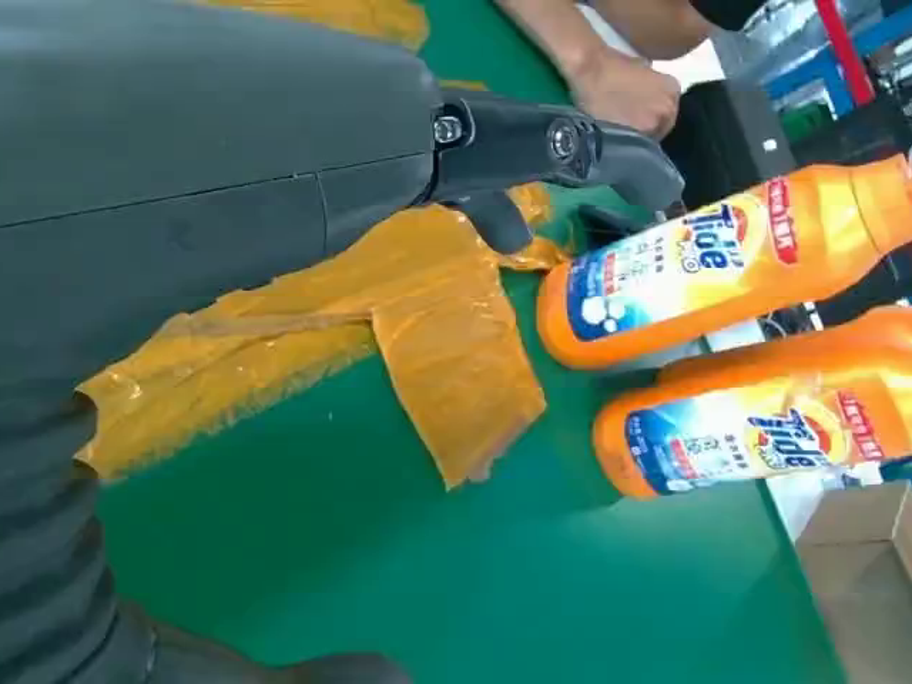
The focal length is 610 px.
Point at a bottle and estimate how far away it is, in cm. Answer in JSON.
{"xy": [778, 245], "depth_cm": 38.9}
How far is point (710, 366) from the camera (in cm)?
47.4
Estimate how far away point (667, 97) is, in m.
0.615
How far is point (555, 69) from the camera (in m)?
0.630
